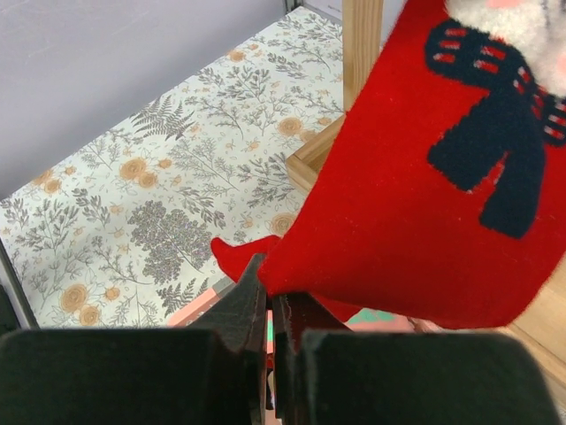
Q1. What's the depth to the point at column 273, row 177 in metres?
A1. 0.569m

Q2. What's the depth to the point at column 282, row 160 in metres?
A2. 0.585m

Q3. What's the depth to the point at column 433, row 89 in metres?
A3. 0.094m

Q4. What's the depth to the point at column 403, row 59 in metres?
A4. 0.094m

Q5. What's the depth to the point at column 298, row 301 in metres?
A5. 0.096m

